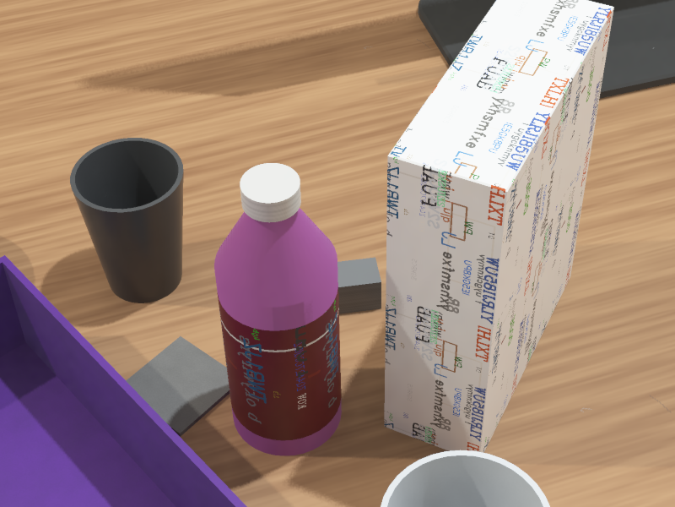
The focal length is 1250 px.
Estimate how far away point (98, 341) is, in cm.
79.5
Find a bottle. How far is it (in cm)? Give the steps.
Position in the image: (279, 318)
Endpoints: (219, 312), (338, 306)
Size in pixels = √((338 − 219)² + (312 − 306)²) = 119 px
Real size ≈ 6.3 cm
Distance from the camera = focal length × real size / size in pixels = 1250 × 6.3 / 119 = 66.2 cm
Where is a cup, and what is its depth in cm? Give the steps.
Position in the image: (139, 232)
Endpoints: (126, 138), (126, 300)
Size in pixels = 300 − 138 = 162 px
Real size ≈ 10.5 cm
Distance from the camera = focal length × real size / size in pixels = 1250 × 10.5 / 162 = 81.0 cm
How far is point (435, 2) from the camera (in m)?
1.039
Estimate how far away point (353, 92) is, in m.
0.972
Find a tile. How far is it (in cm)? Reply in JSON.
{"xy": [181, 384], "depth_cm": 76.5}
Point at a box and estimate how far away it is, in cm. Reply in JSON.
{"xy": [488, 215], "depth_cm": 59.1}
